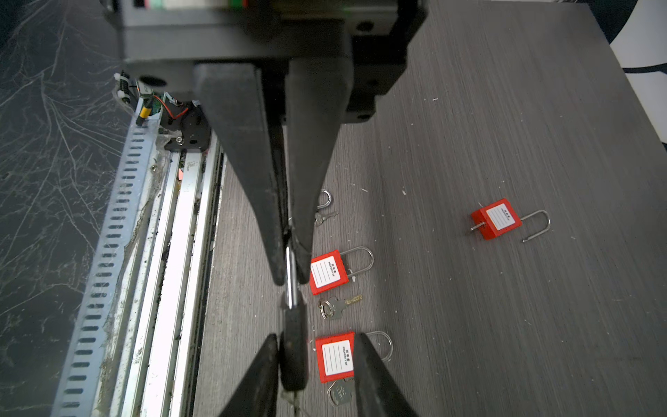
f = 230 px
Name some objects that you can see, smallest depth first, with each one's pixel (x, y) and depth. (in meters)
- red padlock: [334, 354], 0.251 m
- silver key: [339, 393], 0.256 m
- silver key: [332, 308], 0.282 m
- red padlock: [494, 220], 0.307 m

